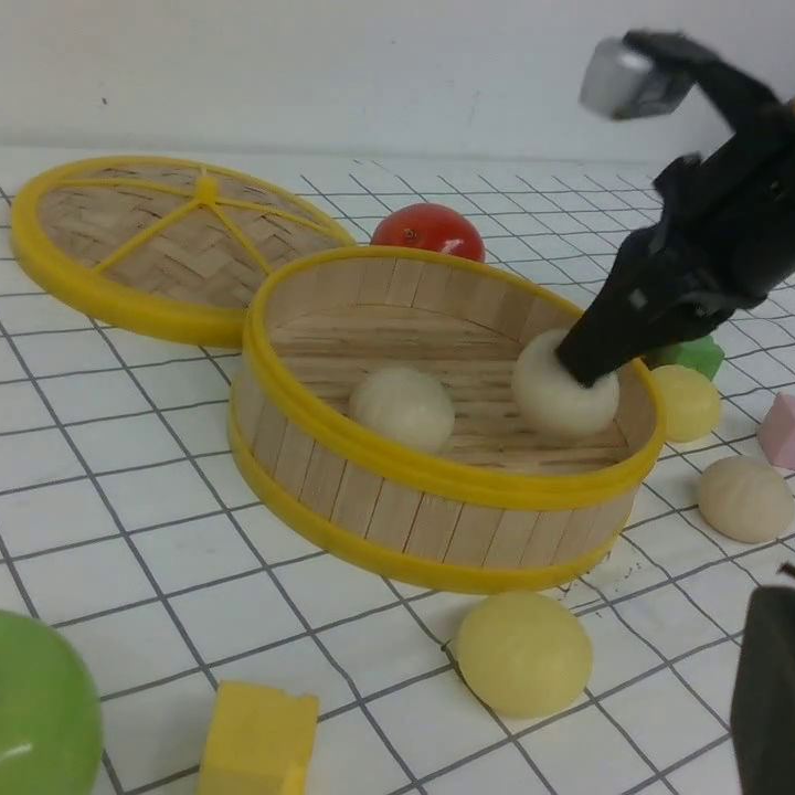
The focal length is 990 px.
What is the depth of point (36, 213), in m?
0.593
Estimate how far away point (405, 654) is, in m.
0.419
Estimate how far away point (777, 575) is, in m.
0.544
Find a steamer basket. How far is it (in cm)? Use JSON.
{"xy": [489, 517], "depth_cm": 43.4}
